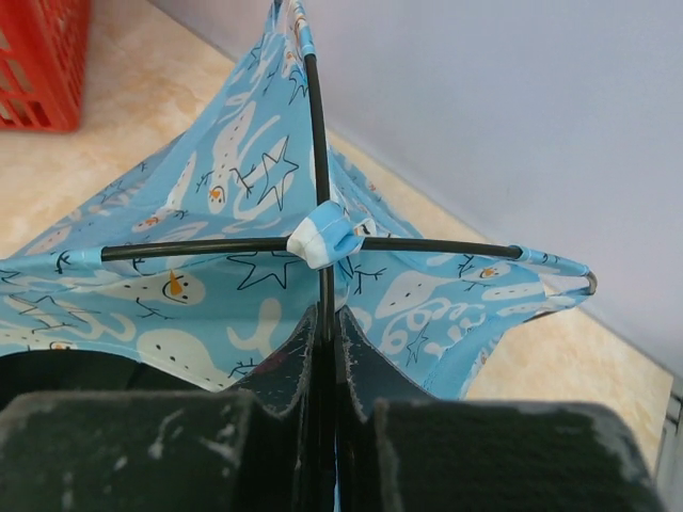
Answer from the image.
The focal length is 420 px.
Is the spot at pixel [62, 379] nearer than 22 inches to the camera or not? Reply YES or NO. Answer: YES.
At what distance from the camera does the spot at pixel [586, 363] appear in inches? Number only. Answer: 18.5
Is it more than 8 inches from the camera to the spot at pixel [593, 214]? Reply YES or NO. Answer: YES.
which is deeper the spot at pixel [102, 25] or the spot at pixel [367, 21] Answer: spot at pixel [102, 25]
